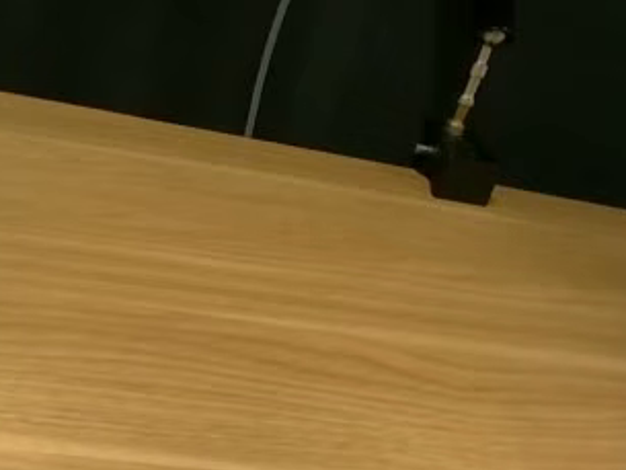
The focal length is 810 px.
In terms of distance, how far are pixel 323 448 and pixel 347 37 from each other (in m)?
0.431

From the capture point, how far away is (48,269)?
0.395 meters

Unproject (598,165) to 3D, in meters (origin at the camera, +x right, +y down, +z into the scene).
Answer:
(0.263, -0.063, 0.792)

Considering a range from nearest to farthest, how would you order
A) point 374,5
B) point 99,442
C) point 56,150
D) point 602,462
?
point 99,442, point 602,462, point 56,150, point 374,5

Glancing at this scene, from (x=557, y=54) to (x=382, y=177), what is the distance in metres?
0.221

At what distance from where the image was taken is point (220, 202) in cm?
51.5

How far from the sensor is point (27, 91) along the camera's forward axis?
661 millimetres

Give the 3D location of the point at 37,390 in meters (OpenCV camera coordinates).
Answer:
(-0.113, 0.064, 0.317)

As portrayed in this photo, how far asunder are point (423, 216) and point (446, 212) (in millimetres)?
27

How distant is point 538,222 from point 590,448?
0.880 ft

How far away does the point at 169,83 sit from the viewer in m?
0.679

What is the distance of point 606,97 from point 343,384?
19.29 inches

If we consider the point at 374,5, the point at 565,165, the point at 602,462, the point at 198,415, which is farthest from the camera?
the point at 565,165

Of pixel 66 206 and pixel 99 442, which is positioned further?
pixel 66 206

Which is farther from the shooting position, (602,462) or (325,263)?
(325,263)

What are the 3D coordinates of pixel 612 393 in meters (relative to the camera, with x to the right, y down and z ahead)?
(0.161, 0.086, 0.447)

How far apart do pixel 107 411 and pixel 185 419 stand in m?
0.033

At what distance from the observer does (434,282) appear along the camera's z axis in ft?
1.649

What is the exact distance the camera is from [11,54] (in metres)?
0.646

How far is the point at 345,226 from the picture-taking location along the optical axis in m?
0.536

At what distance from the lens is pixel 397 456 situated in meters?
0.349

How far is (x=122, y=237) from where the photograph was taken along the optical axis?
442 millimetres

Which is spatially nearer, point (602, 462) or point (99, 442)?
point (99, 442)
